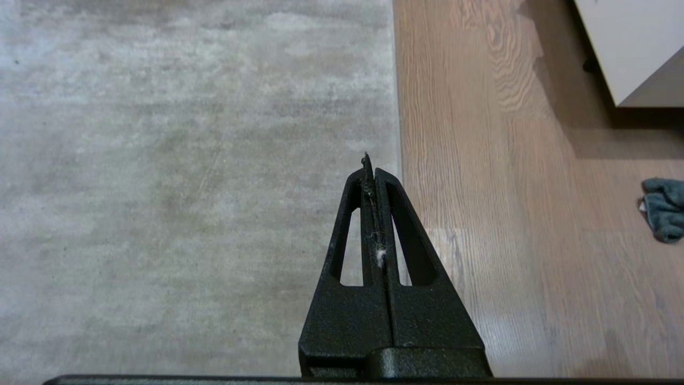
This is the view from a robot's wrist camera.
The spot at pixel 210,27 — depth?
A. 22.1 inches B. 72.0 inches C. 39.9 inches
C
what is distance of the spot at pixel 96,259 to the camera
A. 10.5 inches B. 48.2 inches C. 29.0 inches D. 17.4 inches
C
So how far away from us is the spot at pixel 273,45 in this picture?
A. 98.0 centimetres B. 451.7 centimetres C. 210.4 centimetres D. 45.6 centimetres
A
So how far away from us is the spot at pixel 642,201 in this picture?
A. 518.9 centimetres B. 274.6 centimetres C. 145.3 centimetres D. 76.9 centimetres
D
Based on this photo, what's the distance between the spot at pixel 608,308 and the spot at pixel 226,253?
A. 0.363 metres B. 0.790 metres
B
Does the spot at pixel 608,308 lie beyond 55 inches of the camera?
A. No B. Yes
A
